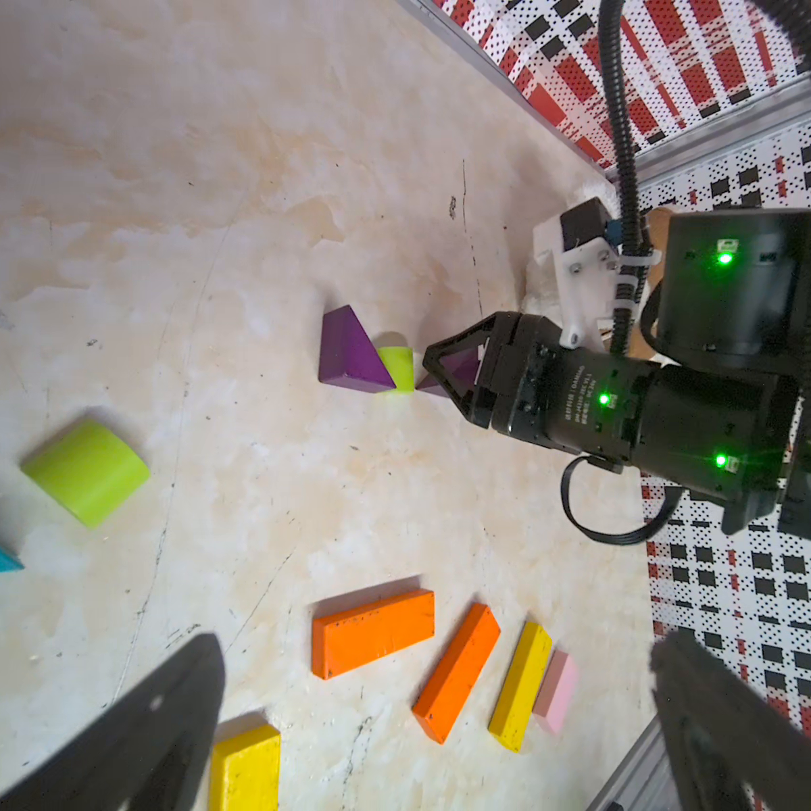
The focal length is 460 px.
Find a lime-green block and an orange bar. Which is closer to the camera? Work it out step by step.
Lime-green block: pixel (86, 468), depth ≈ 18.7 cm
Orange bar: pixel (360, 634), depth ≈ 27.9 cm
Comparison: 18.7 < 27.9
Closer to the camera: lime-green block
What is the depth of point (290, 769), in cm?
25.4
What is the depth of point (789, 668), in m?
0.573
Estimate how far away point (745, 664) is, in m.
0.606
